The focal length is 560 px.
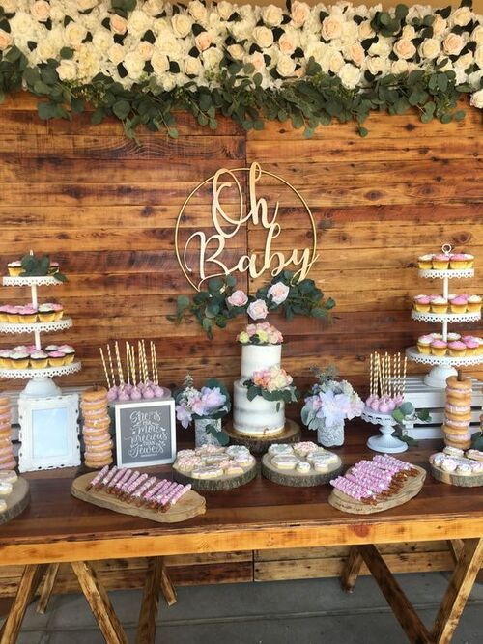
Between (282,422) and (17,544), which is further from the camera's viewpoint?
(282,422)

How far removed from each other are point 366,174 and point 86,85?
4.64ft

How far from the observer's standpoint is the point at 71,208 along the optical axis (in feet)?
8.87

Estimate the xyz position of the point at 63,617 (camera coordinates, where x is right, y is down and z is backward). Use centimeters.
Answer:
(-85, 141, -265)

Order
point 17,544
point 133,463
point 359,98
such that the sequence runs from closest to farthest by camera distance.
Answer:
point 17,544, point 133,463, point 359,98

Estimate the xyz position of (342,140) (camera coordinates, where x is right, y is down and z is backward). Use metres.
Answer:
(0.51, -0.92, -2.81)

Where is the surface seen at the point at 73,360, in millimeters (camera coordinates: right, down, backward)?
(-794, 183, -2635)

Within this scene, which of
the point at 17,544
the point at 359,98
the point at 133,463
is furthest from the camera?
the point at 359,98

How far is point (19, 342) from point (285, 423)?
1.36m

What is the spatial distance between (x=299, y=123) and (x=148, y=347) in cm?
134

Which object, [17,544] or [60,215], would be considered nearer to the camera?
[17,544]

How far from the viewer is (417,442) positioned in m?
2.52

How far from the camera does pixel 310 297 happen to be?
109 inches

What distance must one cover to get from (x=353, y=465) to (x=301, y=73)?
1.81 metres

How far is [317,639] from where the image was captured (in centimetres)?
249

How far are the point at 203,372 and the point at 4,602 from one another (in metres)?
1.49

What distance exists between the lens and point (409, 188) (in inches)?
113

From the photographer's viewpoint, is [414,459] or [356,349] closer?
[414,459]

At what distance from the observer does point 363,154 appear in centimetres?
283

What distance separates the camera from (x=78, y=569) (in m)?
1.90

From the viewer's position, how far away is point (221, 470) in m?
2.13

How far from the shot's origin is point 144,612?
2.19m

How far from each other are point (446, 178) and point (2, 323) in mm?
2263
